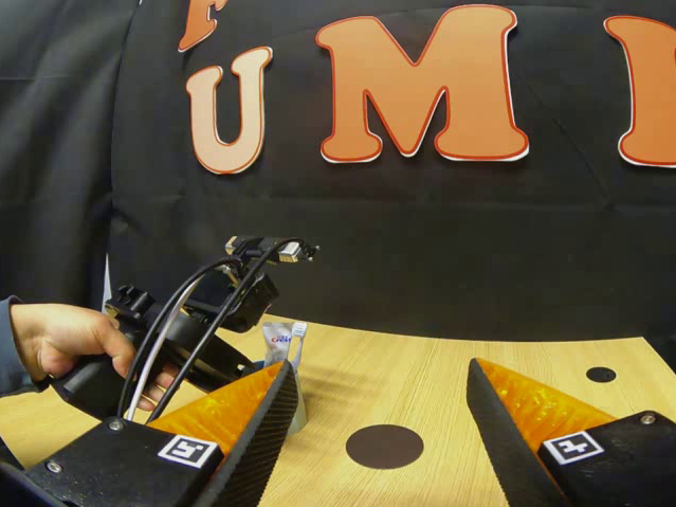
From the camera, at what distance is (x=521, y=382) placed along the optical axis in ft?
0.37

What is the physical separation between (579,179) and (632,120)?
0.15 metres

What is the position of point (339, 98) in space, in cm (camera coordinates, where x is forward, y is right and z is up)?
(53.5, -0.4, 30.6)

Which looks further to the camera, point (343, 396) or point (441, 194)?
point (441, 194)

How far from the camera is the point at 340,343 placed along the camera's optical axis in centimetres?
62.0

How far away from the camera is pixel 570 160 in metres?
0.40

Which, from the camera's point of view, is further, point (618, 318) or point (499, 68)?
point (618, 318)

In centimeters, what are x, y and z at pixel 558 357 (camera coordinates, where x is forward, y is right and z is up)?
(46.1, 36.5, -21.3)

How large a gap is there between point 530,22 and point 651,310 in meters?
0.60

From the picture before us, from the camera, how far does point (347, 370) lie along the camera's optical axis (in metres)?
0.52

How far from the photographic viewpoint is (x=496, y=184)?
0.47 meters

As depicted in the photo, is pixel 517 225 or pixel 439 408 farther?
pixel 517 225

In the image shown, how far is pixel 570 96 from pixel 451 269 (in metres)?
0.38

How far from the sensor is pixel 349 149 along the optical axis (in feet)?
1.84

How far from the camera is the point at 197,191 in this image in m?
0.77

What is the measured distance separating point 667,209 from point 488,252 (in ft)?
1.08

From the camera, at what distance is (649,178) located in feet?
1.11
